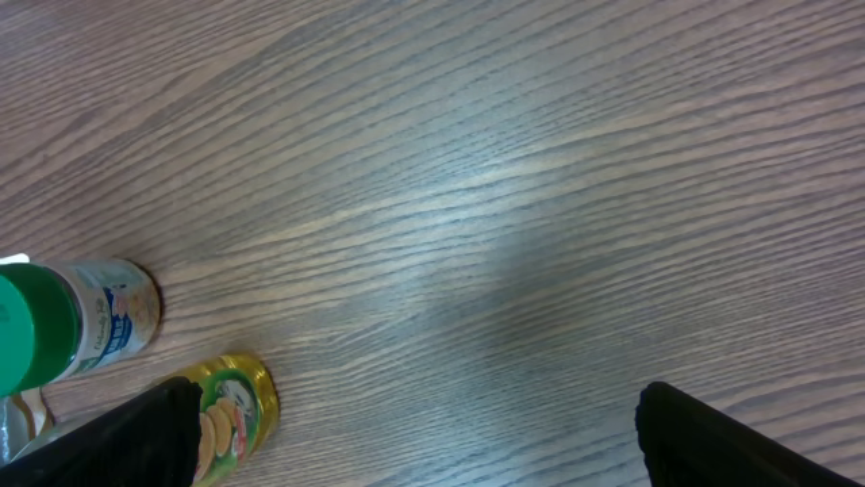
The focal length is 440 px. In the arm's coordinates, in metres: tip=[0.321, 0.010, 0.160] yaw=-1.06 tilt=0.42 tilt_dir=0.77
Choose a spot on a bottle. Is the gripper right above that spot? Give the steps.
Bottle: at (79, 306)
Going straight down, the gripper lands at: (462, 294)
Gap right in the picture ≈ -0.199 m
Gap up in the picture ≈ -0.004 m
Picture right, in the arm's axes = (cos(yaw), sin(yaw)) = (cos(-1.06), sin(-1.06)) = (0.489, -0.872)
Picture up, in the arm's axes = (-sin(yaw), cos(yaw)) = (0.872, 0.489)
Move = gap right * picture right + gap up * picture up = -0.199 * (0.489, -0.872) + (-0.004) * (0.872, 0.489) = (-0.101, 0.172) m
Target = tip + move = (0.321, 0.010) + (-0.101, 0.172) = (0.220, 0.182) m
Distance to move = sqrt((-0.101)^2 + 0.172^2) = 0.199 m
Lined up (within 0.02 m)? 0.199 >= 0.02, so no
